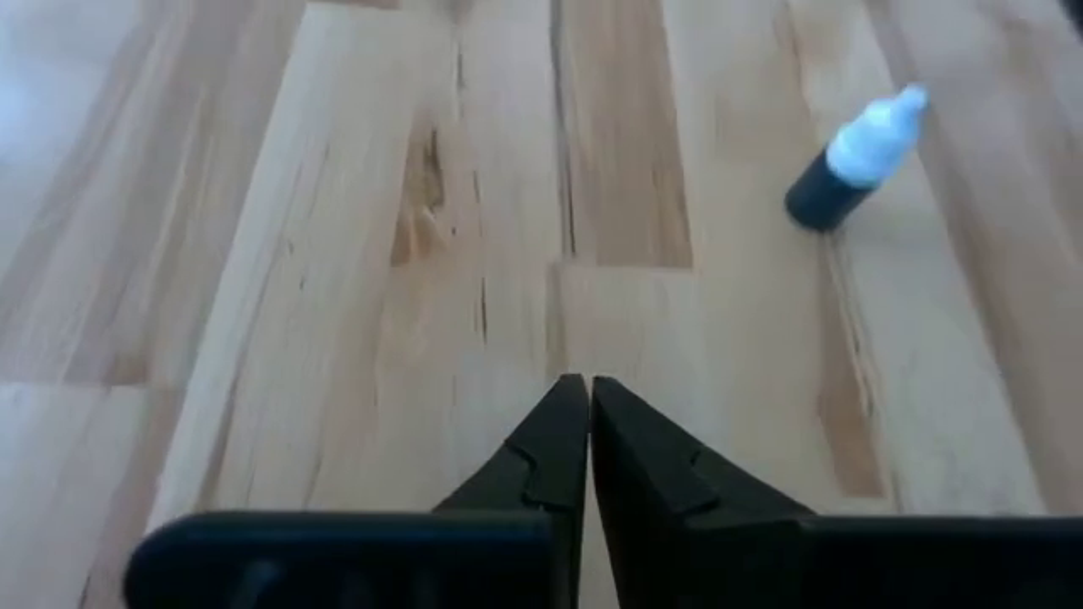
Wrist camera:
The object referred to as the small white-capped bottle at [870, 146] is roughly 2 inches long.
